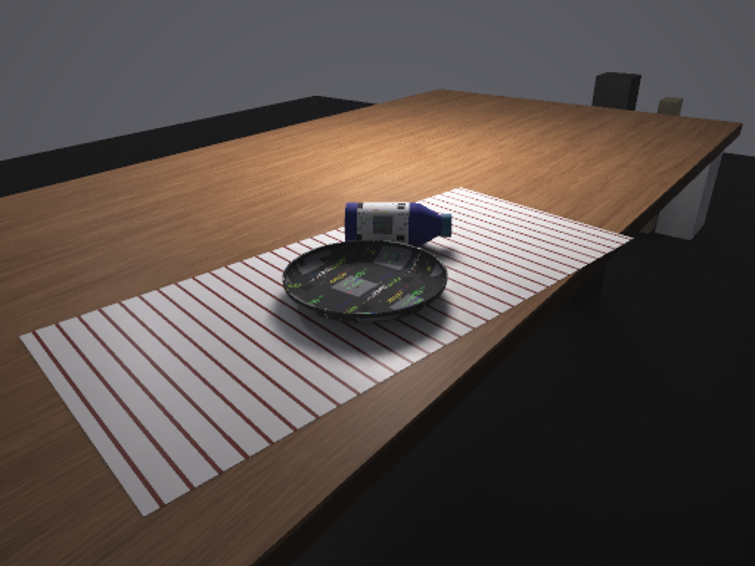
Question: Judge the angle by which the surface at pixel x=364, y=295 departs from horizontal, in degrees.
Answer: 0

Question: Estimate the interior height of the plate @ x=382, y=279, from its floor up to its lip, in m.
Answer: 0.020

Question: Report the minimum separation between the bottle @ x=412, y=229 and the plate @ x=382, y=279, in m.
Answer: 0.015

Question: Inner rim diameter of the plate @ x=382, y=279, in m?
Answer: 0.172

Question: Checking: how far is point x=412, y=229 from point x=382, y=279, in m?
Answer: 0.091

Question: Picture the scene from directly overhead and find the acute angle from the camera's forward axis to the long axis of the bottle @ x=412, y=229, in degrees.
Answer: 86

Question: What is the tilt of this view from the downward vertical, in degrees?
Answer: 63

